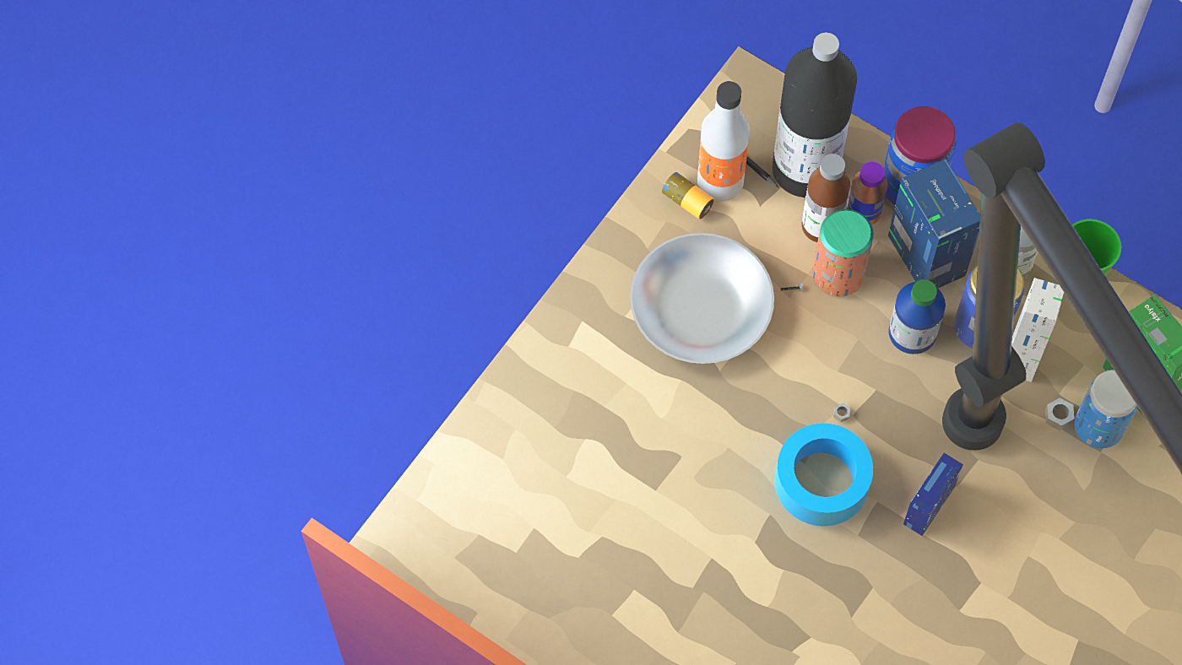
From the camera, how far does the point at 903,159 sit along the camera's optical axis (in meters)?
3.057

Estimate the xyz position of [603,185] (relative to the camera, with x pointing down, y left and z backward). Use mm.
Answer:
(-251, -21, -4191)

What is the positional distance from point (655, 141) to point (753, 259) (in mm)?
1152

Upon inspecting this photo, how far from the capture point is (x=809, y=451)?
3014 millimetres

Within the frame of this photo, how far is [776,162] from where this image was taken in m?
3.149

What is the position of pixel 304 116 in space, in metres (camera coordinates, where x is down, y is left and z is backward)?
(-0.374, 0.495, -4.247)

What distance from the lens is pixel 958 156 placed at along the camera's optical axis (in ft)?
13.819

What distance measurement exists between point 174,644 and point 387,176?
88.4 centimetres

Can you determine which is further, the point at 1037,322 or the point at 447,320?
the point at 447,320

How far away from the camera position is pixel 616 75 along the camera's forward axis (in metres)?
4.279

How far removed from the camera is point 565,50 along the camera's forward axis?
169.31 inches

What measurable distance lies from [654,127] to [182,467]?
994 mm

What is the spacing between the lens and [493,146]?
422.2 cm

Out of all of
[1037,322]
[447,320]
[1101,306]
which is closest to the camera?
[1101,306]

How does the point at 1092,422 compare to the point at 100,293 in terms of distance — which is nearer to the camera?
the point at 1092,422

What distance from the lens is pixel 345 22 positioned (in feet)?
14.189

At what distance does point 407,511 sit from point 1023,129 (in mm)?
917
